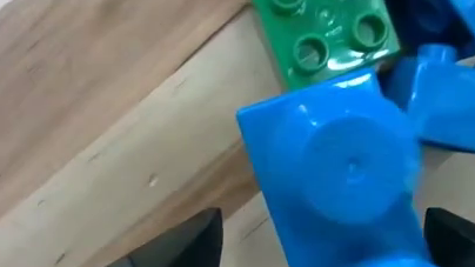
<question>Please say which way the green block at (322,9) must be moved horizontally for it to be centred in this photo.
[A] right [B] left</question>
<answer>[B]</answer>
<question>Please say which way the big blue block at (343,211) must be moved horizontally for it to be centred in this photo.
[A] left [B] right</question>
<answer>[A]</answer>
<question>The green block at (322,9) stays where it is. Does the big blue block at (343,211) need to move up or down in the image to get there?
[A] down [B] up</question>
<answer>[B]</answer>
